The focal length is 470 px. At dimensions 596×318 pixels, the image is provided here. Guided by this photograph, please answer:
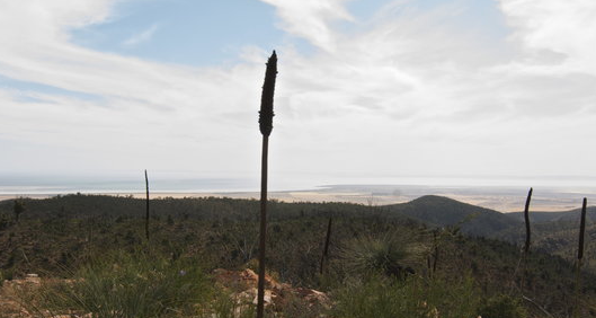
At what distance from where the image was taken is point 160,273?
20.9ft

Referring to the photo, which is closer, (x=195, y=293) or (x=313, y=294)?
(x=195, y=293)

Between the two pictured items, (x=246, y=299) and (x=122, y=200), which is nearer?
(x=246, y=299)

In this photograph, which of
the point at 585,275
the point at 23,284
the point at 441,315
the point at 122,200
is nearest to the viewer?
the point at 441,315

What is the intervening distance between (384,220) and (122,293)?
31308 mm

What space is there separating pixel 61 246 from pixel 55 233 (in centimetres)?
233

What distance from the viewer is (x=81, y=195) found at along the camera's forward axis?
49.3 metres

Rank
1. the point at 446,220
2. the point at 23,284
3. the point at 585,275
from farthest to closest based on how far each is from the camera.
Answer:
the point at 446,220, the point at 585,275, the point at 23,284

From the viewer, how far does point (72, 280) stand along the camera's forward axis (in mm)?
6361

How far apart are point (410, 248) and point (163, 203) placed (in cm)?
4074

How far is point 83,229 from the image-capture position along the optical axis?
88.2ft

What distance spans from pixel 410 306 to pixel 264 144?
12.2ft

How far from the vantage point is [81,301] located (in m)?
5.57

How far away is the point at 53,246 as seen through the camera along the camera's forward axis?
2315 centimetres

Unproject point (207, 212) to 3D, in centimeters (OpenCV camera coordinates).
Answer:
(-905, 533, 4629)

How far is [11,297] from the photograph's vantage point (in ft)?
27.5

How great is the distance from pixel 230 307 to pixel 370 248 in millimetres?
8754

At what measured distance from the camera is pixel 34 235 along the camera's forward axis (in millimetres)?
24474

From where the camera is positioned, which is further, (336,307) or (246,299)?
(336,307)

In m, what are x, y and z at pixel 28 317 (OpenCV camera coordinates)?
(-3.92, 2.30, 6.64)

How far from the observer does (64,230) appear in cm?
2609

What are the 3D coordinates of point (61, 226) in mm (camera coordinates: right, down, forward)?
(-14044, 3987, 26961)

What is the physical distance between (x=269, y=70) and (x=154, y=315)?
3479 millimetres
